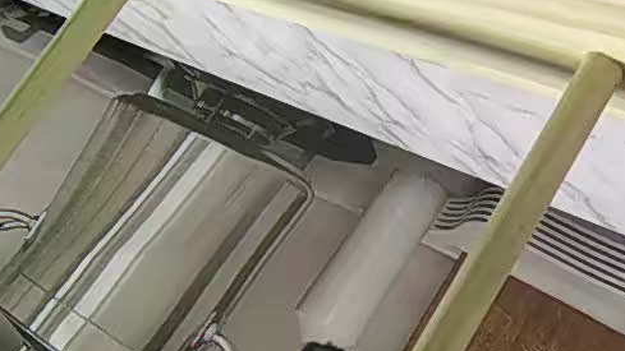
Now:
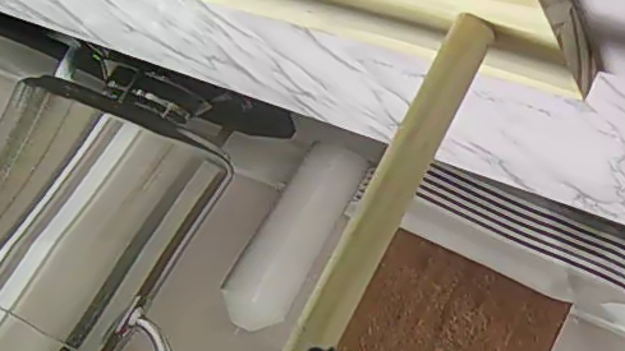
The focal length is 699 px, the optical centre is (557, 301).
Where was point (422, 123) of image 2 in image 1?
[545, 162]
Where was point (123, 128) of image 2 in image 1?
[209, 147]
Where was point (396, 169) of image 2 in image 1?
[518, 206]
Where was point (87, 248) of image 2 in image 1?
[167, 262]
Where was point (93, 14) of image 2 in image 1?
[195, 37]
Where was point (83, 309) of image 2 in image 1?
[159, 321]
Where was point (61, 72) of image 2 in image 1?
[154, 90]
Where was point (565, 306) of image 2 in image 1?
out of view
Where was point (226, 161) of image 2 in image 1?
[307, 184]
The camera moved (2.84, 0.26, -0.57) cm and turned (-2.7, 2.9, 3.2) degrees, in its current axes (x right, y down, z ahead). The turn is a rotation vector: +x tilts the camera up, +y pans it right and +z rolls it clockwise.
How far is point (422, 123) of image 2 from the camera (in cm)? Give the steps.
Match in image 1: (545, 162)
Lens distortion: small
Without the rotation = (545, 162) rotated by (2.7, -2.9, -3.2) degrees = (500, 129)
Shift in x = 500 - 422 = 78 px
Pixels from centre = 500 - 557 = -57 px
Depth = (focal length * move right - pixels from centre * move ahead) / shift = (699 * 2.84 - (-57) * (-0.57)) / 78 = (1985.16 - 32.49) / 78 = 1952.67 / 78 = 25.0 cm
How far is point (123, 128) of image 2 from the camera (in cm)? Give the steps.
Match in image 1: (209, 147)
Lens distortion: small
Without the rotation = (209, 147) rotated by (2.7, -2.9, -3.2) degrees = (150, 129)
Shift in x = 150 - 123 = 27 px
Pixels from centre = 150 - 557 = -407 px
Depth = (focal length * move right - pixels from centre * move ahead) / shift = (699 * 2.84 - (-407) * (-0.57)) / 27 = (1985.16 - 231.99) / 27 = 1753.17 / 27 = 64.9 cm
